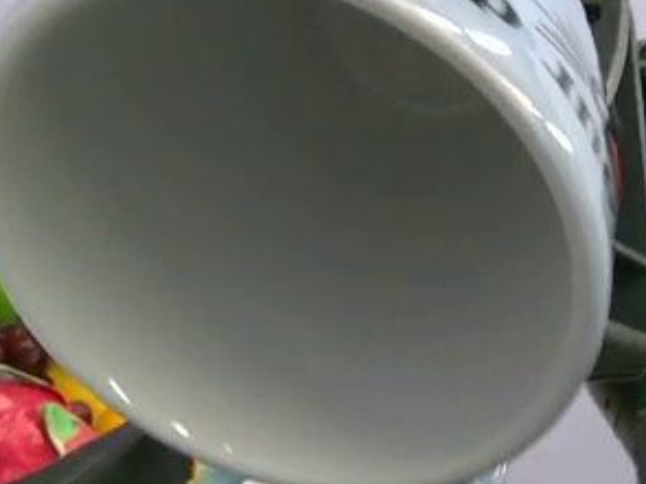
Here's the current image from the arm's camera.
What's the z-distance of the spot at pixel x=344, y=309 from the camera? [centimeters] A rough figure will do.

approximately 12 cm

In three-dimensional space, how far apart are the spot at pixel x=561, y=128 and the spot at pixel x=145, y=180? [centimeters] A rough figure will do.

approximately 6 cm

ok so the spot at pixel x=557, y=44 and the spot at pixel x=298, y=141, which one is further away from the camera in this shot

the spot at pixel x=298, y=141

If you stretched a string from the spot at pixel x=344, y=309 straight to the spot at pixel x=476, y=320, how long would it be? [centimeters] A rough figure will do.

approximately 2 cm

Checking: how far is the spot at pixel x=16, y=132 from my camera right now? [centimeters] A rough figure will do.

approximately 10 cm

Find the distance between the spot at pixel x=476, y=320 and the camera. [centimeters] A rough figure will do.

approximately 11 cm

